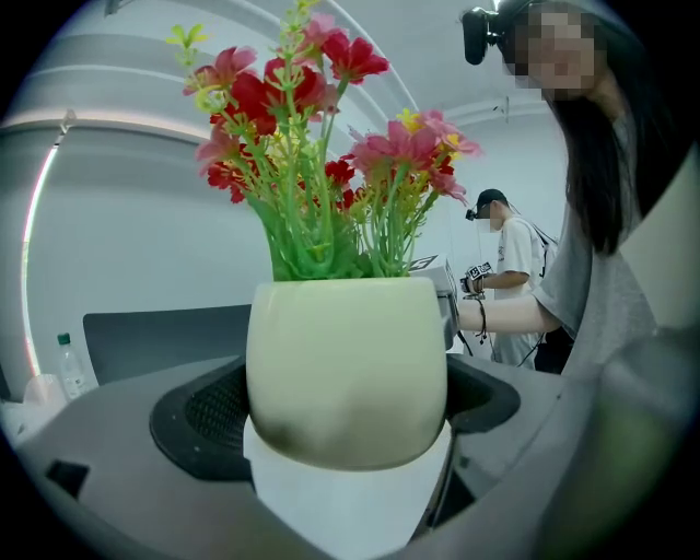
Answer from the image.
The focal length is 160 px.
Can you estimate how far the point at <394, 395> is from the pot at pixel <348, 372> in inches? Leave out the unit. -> 0.8
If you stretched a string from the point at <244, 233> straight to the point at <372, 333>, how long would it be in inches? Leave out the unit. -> 33.8
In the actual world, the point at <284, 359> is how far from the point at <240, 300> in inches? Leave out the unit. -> 31.0
